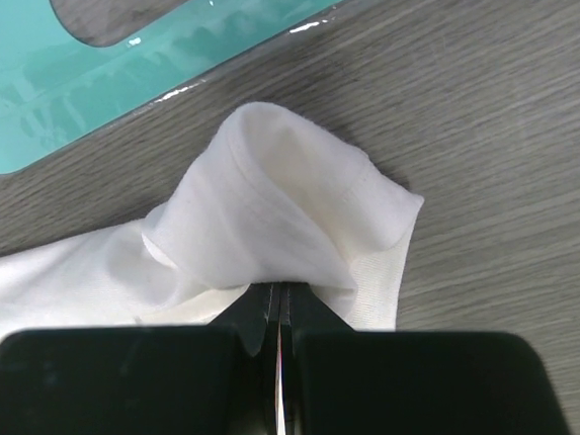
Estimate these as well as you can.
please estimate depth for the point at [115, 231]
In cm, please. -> 15.4 cm
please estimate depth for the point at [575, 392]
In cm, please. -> 15.3 cm
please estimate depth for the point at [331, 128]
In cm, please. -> 12.9 cm
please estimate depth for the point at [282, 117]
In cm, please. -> 12.0 cm
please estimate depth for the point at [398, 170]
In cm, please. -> 13.1 cm
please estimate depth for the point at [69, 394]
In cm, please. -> 3.1 cm
